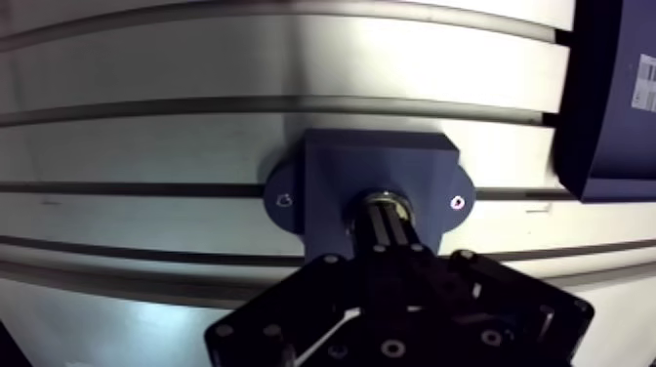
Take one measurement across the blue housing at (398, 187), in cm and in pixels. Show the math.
Real size ≈ 11.6 cm
Edges: (263, 199), (472, 182)
Size in pixels = √((472 − 263)² + (199 − 182)²) = 210 px
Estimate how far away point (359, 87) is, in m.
0.180
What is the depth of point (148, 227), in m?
0.221
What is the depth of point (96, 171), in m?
0.202
